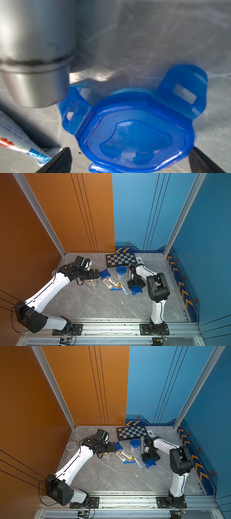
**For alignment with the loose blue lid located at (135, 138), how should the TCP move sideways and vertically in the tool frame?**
0.3cm right, 1.2cm up

